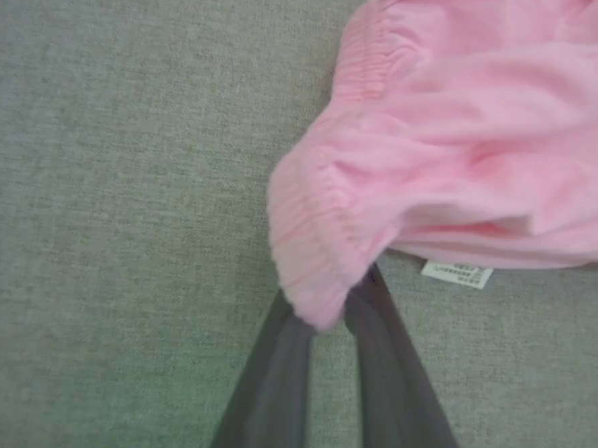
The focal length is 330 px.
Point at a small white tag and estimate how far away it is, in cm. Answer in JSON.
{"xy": [456, 275], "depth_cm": 12.6}
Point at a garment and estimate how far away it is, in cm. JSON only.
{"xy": [530, 150], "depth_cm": 13.0}
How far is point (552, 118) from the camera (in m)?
0.128
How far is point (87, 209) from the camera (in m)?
0.110
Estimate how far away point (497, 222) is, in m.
0.120
